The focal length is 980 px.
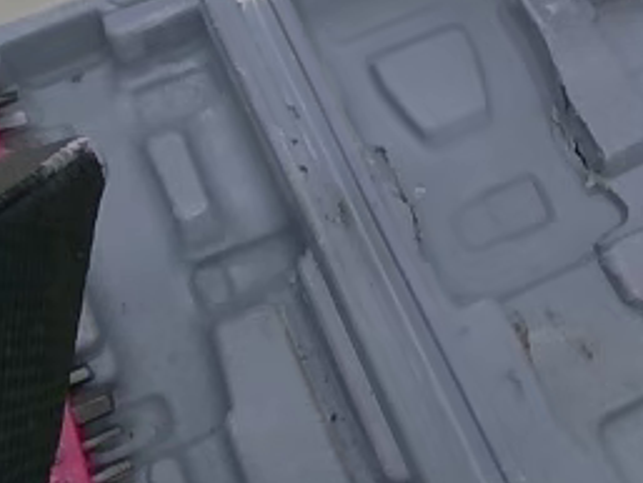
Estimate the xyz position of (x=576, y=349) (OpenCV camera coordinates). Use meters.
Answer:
(0.058, 0.024, 0.226)

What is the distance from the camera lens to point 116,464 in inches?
8.68

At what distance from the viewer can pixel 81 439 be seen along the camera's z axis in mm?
220

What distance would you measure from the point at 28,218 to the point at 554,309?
16.9 cm

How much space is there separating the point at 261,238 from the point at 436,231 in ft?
0.141

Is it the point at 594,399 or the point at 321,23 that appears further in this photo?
the point at 321,23

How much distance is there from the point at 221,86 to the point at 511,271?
0.090 meters

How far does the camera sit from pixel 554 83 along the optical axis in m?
0.250

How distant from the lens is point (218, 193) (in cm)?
24.7

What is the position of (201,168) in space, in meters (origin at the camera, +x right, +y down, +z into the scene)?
(-0.030, -0.018, 0.249)

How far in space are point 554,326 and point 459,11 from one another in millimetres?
92

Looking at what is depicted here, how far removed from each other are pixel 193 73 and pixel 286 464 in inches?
4.19

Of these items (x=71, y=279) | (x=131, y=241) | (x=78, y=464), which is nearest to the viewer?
(x=71, y=279)

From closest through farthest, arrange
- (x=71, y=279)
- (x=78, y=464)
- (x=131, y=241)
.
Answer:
(x=71, y=279) → (x=78, y=464) → (x=131, y=241)

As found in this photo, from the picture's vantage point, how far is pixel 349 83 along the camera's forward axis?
0.259 meters

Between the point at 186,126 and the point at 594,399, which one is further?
the point at 186,126

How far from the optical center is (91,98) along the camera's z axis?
26.1 cm

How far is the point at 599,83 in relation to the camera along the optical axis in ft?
0.798

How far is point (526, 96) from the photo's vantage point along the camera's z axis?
0.254 metres

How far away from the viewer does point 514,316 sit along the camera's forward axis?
0.228m

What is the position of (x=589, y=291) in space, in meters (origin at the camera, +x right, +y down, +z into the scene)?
(0.063, 0.012, 0.232)

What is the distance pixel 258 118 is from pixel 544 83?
76 millimetres

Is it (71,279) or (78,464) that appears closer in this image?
(71,279)
